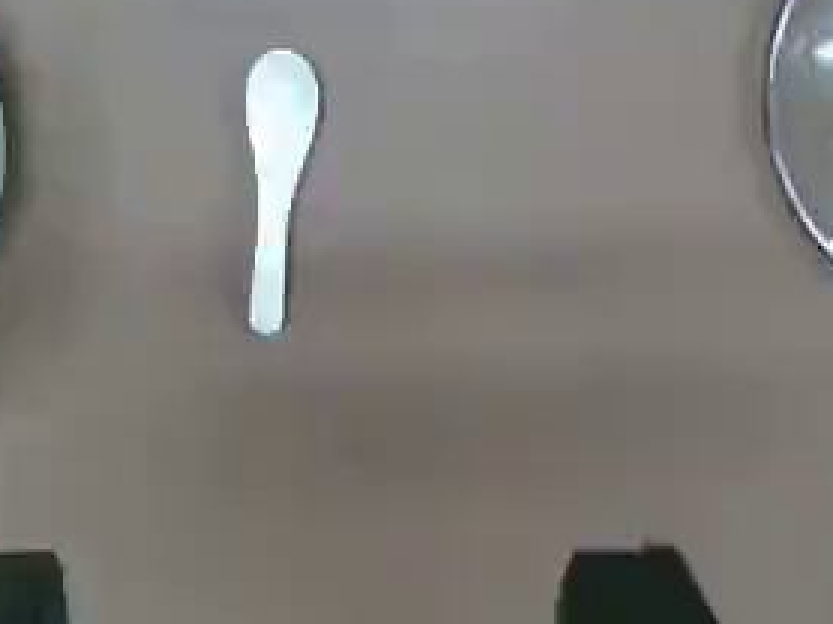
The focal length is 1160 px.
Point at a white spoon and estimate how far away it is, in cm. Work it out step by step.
Pixel: (283, 91)
Endpoints: (283, 52), (283, 325)
Size in pixels = 325 - 52 = 273 px
Actual size ≈ 14.0 cm
Depth = focal length × actual size / size in pixels = 1160 × 14.0 / 273 = 59.5 cm
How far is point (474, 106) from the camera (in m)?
0.588
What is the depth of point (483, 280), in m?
0.601
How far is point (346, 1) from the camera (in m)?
0.581
